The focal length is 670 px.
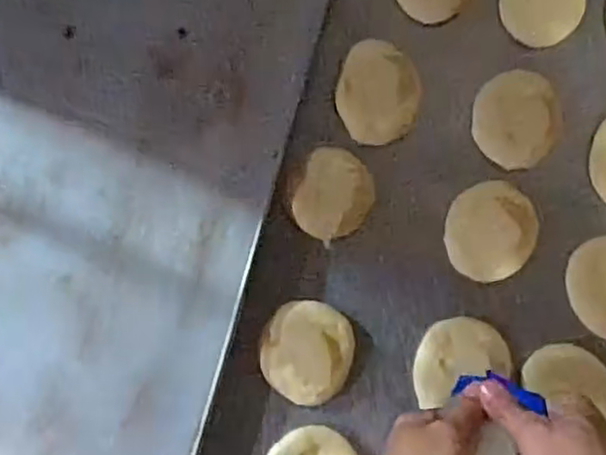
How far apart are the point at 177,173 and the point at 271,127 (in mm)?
86

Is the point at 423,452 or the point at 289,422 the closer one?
the point at 423,452

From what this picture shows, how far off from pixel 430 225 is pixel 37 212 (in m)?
0.32

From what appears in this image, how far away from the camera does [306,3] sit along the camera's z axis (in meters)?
0.56

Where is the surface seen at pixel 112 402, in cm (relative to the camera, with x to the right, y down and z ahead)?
(-15.0, 13.8, 52.0)

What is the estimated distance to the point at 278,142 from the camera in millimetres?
539

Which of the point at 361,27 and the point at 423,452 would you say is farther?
the point at 361,27

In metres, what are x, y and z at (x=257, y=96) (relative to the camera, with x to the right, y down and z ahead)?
(-0.037, -0.107, 0.547)

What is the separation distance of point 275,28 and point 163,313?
252 mm

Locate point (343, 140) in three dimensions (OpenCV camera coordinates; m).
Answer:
(0.032, -0.071, 0.546)

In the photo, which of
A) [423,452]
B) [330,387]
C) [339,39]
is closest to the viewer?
[423,452]

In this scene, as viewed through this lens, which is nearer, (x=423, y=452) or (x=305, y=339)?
(x=423, y=452)

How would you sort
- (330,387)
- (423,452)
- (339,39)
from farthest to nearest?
(339,39), (330,387), (423,452)

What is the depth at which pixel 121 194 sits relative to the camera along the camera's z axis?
54.6 centimetres

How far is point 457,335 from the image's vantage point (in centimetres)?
51.5

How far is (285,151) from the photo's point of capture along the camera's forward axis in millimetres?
536

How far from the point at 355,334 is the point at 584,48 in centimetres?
29.7

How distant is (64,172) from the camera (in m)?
0.55

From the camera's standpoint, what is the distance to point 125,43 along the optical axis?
0.57m

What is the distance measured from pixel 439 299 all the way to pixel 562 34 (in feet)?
0.78

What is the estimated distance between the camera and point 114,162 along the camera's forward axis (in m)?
0.55

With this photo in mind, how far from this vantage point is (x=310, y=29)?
551 mm

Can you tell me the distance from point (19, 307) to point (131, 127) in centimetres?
17.3
